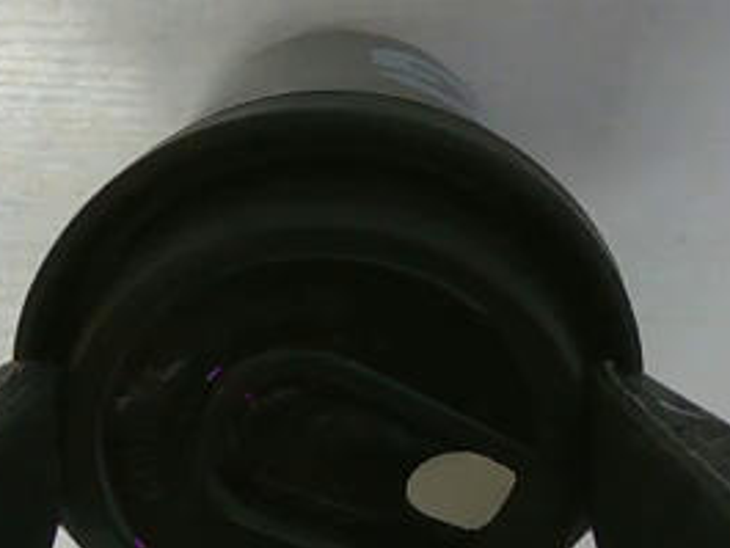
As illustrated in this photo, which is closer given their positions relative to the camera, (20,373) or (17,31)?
(20,373)

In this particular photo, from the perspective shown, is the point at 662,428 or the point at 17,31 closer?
the point at 662,428

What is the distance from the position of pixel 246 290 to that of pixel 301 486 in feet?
0.094

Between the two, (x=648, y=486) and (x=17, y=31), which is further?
(x=17, y=31)

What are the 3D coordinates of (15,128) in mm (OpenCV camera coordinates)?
(-76, -32, 231)

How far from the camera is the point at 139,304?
129 millimetres

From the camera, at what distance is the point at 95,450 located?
137 mm

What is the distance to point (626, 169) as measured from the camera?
0.818ft

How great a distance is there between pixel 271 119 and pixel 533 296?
0.124ft

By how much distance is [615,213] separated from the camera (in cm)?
25.5

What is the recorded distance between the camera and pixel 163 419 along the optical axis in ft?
0.449

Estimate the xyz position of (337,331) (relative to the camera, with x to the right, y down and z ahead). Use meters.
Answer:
(-0.003, 0.007, 0.133)

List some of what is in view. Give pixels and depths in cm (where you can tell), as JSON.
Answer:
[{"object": "takeout coffee", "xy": [334, 447], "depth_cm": 13.9}, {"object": "coffee cup", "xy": [337, 64]}]

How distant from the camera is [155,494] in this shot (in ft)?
0.465

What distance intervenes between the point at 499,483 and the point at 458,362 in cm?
1.8

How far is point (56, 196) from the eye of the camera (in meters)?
0.240

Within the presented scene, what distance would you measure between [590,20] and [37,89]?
0.120 metres

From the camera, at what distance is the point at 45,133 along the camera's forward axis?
0.233 metres
